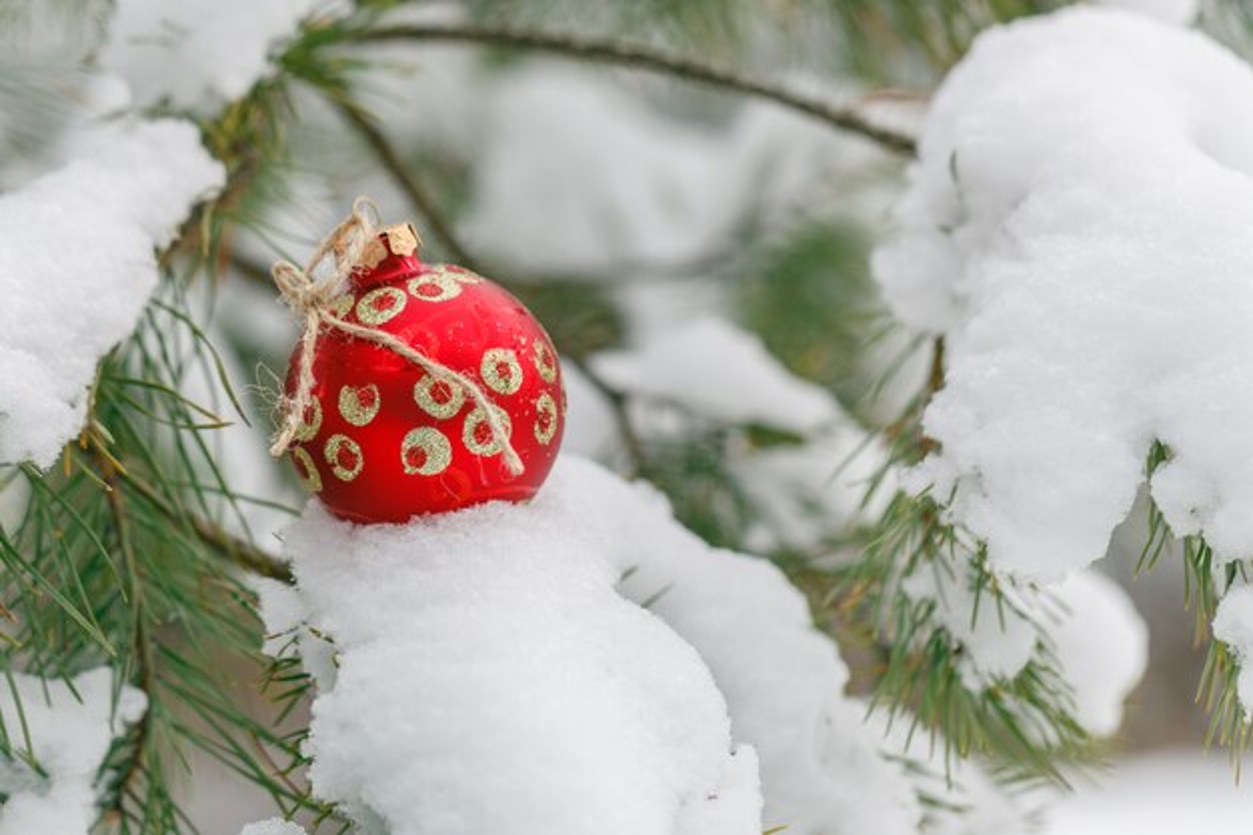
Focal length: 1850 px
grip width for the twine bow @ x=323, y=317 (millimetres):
48
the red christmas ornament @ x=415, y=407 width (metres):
0.058
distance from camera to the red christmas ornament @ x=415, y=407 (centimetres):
38.2
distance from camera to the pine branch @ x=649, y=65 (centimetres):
56.8
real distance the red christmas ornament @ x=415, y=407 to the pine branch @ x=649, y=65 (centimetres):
22.0
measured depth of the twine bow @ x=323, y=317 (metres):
0.386
